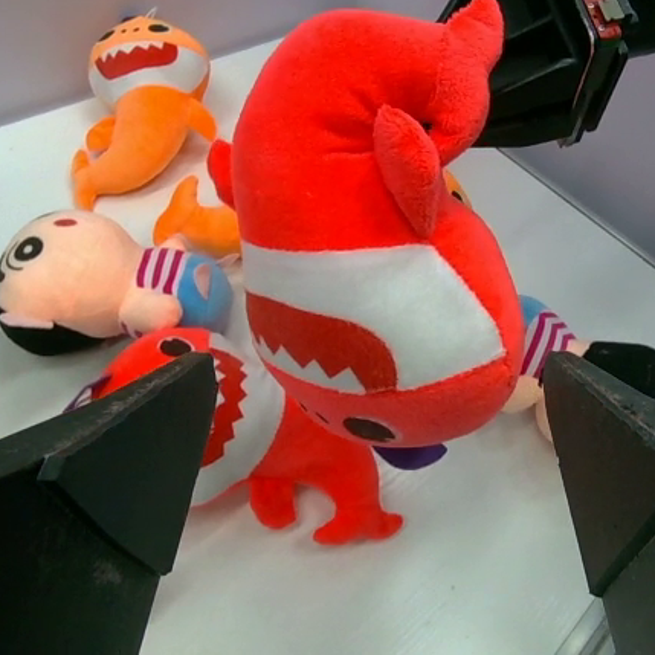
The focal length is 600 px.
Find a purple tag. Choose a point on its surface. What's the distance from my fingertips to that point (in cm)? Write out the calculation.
Where the fingertips would meet: pixel (379, 362), depth ≈ 14.9 cm
Purple tag: pixel (417, 457), depth ≈ 25.9 cm
Forward = object depth - fingertip depth = 25.9 - 14.9 = 11.0 cm
Right of the fingertips ≈ 1.2 cm
Down from the fingertips ≈ 5.3 cm
Distance = sqrt(forward^2 + right^2 + down^2) = sqrt(11.0^2 + 1.2^2 + 5.3^2) = 12.3 cm
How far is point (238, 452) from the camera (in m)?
0.376
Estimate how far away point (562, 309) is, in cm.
59.8
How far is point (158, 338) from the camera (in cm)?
38.6
